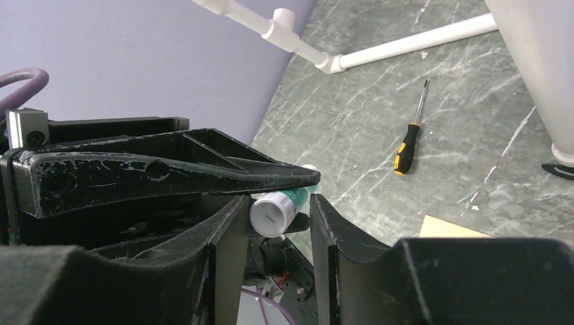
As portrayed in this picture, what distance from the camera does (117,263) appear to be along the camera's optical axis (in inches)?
1.63

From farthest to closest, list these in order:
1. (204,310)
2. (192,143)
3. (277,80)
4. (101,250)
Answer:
(277,80) → (192,143) → (101,250) → (204,310)

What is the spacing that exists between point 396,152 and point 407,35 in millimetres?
211

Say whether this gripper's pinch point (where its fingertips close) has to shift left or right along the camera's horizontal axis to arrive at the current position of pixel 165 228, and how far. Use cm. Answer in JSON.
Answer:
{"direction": "left", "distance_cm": 5.5}

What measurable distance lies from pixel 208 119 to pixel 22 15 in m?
0.352

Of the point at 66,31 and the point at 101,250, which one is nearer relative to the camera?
the point at 101,250

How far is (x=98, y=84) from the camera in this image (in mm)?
540

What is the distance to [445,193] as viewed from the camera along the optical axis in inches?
17.02

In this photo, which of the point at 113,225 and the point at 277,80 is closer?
the point at 113,225

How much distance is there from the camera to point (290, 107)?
2.291 ft

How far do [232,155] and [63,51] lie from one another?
50.0 centimetres

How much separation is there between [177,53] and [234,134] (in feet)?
0.795

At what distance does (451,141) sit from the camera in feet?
1.440

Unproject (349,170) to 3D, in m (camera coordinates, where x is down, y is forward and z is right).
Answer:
(0.018, 0.555, 0.108)

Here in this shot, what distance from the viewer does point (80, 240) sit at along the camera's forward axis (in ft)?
0.393

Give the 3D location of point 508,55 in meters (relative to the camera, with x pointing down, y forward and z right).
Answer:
(-0.148, 0.405, 0.302)

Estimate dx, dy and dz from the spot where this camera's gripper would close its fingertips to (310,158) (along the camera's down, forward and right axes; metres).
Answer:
(-0.024, 0.479, 0.044)

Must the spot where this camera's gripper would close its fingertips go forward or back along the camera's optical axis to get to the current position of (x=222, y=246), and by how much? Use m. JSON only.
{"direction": "back", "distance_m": 0.061}

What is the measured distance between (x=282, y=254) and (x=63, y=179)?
539 millimetres

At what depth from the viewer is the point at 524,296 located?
30 millimetres

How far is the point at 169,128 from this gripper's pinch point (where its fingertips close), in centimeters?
8.0

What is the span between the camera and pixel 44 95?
0.498 meters

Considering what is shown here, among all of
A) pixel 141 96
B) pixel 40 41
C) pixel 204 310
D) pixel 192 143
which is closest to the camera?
pixel 204 310

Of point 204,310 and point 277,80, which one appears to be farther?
point 277,80

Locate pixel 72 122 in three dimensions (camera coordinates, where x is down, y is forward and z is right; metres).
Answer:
(-0.018, 0.133, -0.101)

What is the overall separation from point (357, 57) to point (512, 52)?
1.449ft

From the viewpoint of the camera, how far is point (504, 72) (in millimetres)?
405
